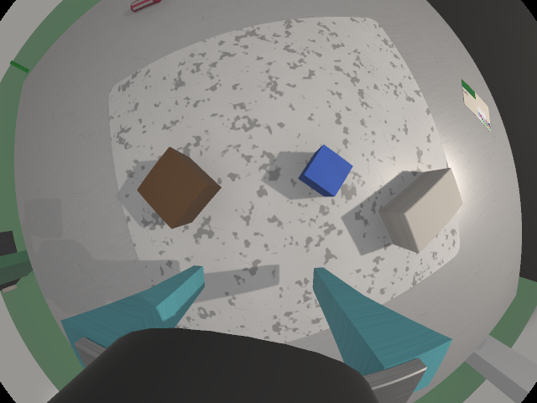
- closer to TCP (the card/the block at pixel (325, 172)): the block
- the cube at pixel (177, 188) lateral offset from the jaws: left by 5.2 cm
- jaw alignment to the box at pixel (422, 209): right by 13.0 cm; up by 5.1 cm
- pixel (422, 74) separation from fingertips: 30.1 cm
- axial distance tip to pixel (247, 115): 2.4 cm
